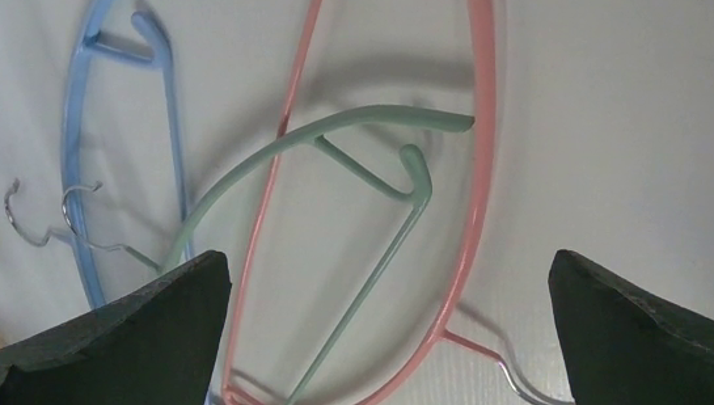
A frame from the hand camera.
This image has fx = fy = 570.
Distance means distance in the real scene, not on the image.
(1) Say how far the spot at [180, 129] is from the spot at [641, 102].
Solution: I get 0.235 meters.
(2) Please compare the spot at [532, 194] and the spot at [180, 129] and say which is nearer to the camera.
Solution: It's the spot at [532, 194].
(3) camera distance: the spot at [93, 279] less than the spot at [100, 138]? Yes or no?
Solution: no
